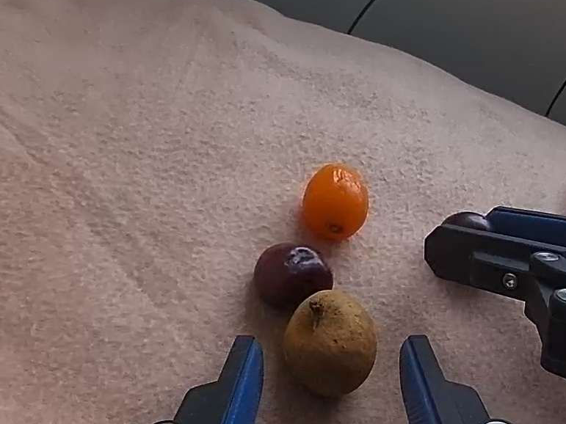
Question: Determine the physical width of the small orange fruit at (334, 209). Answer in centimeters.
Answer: approximately 2.3 cm

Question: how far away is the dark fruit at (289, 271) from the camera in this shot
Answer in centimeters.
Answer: approximately 13.2 cm

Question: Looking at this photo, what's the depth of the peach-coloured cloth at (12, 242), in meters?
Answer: approximately 0.118 m

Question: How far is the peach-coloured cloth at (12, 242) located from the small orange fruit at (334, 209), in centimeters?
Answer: approximately 11.0 cm

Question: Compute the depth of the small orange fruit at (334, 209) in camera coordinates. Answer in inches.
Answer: approximately 6.1 in

